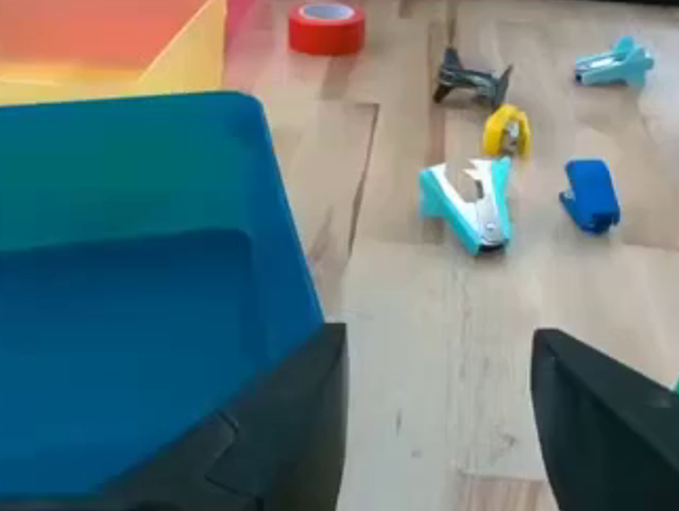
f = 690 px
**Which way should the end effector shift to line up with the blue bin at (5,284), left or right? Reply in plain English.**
Left, as far as I can tell.

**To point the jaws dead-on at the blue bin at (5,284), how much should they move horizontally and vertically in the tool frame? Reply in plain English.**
Shift 185 mm left and 73 mm down.

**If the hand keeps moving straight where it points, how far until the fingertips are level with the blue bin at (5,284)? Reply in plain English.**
Estimated 194 mm.

